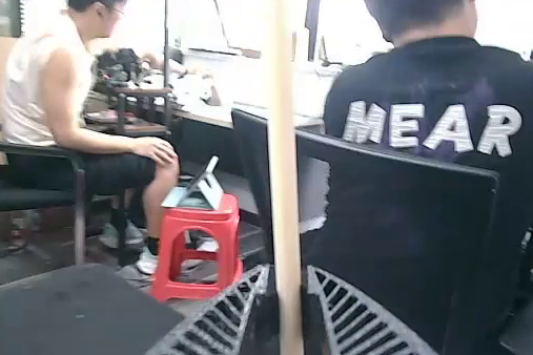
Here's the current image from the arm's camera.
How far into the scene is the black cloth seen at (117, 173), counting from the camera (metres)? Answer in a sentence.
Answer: The range from the camera to the black cloth seen at (117, 173) is 1.723 m.
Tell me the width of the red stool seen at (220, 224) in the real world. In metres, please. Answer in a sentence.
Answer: For the red stool seen at (220, 224), the width is 0.269 m.
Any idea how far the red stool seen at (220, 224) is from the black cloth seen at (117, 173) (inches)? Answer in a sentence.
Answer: The black cloth seen at (117, 173) lies at a distance from the red stool seen at (220, 224) of about 16.7 in.
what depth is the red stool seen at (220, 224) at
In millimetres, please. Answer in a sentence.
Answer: The red stool seen at (220, 224) has a depth from the camera of 1668 mm.
